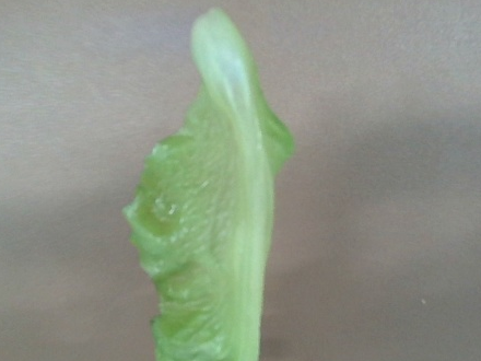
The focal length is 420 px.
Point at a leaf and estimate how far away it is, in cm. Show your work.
Position in the image: (214, 266)
Edges: (133, 244), (265, 262)
Size in pixels = √((265 - 133)² + (262 - 244)²) = 133 px
Real size ≈ 3.8 cm
Distance from the camera = focal length × real size / size in pixels = 420 × 3.8 / 133 = 12.0 cm
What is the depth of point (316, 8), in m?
0.159
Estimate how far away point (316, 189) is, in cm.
17.6
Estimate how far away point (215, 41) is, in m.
0.110
